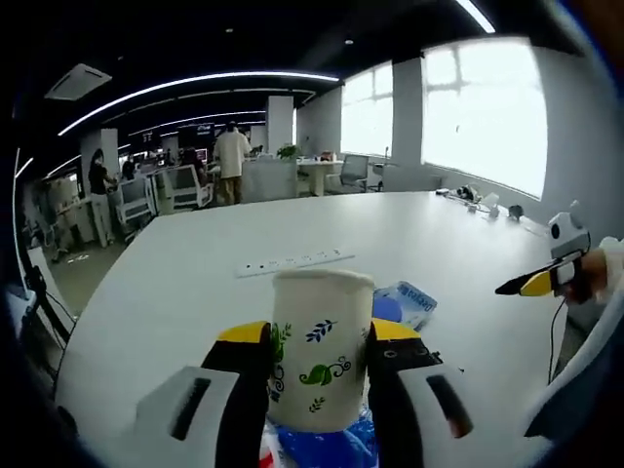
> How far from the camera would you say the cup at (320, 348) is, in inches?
Approx. 3.0 inches.
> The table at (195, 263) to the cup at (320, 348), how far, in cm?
Approx. 51.1 centimeters.
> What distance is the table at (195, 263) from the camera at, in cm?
Approx. 46.8 centimeters.
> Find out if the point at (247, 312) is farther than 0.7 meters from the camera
Nope.
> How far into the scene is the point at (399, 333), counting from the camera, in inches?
Approx. 3.3 inches.
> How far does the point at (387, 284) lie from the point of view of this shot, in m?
Approx. 0.416 meters.
